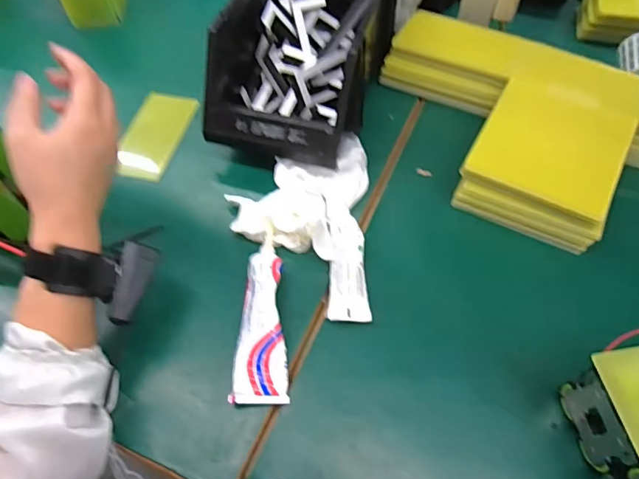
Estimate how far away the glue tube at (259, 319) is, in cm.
41.5
